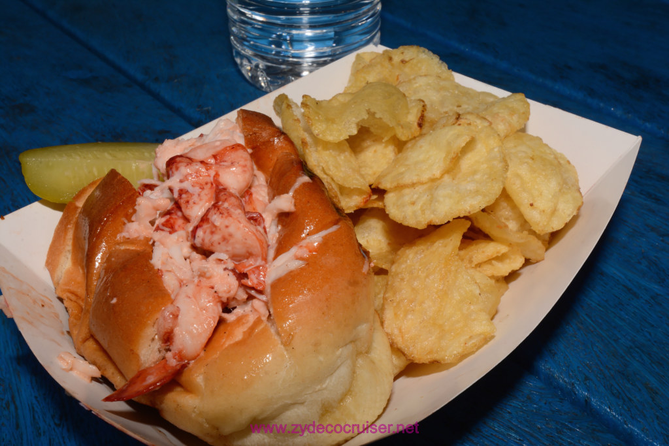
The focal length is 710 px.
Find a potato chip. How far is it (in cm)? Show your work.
Position in the image: (438, 300)
Opposite edges: (436, 230), (440, 361)
Apparent span = sqrt((440 - 436)^2 + (361 - 230)^2) = 131 px
Actual span ≈ 4.9 cm
Depth = focal length * actual span / apparent span = 710 * 4.9 / 131 = 26.6 cm
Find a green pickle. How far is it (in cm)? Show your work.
Position in the image: (83, 166)
Opposite edges: (24, 175), (154, 156)
Apparent span = sqrt((154 - 24)^2 + (175 - 156)^2) = 131 px
Actual span ≈ 5.7 cm
Depth = focal length * actual span / apparent span = 710 * 5.7 / 131 = 30.9 cm
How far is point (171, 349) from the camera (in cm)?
22.8
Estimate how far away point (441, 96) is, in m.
0.32
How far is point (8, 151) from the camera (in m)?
0.41
